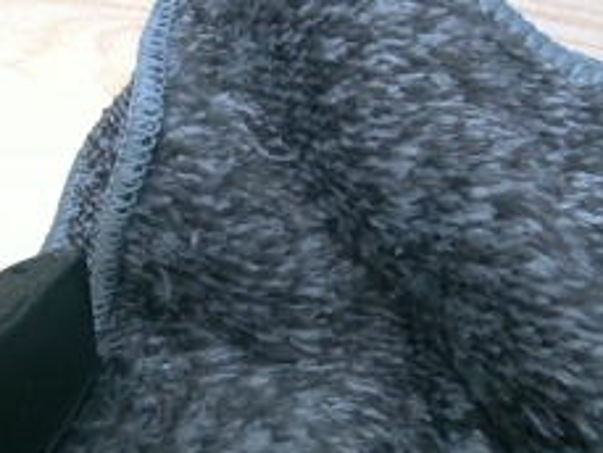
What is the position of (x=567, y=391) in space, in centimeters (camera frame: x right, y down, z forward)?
(3.4, 2.1, 7.3)

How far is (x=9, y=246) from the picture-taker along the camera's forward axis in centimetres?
11.4

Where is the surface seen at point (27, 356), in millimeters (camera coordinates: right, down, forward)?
(-32, 15, 66)

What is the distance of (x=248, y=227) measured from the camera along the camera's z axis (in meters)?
0.092

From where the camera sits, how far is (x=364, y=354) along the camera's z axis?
0.089 metres

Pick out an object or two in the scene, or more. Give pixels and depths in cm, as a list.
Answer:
- grey cloth [425,219]: 8.5 cm

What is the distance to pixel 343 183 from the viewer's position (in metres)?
0.093

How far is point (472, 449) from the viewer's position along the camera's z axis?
0.266 feet

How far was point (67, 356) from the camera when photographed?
0.247 ft

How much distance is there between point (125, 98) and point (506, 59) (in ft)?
0.229

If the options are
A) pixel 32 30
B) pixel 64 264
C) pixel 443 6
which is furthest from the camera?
pixel 32 30

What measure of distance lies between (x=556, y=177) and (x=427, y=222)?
37 mm

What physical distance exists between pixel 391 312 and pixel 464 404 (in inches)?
0.70

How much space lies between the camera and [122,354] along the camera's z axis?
88mm

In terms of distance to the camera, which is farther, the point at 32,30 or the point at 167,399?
the point at 32,30

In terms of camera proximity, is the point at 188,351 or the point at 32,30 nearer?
the point at 188,351

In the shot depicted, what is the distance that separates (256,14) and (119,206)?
0.044m

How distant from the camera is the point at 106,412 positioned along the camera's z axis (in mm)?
81
